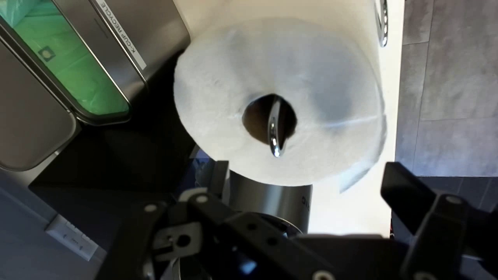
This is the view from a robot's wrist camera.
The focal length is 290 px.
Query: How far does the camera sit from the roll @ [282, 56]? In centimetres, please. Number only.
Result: 16.4
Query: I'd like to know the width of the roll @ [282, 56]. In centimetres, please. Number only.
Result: 14.0
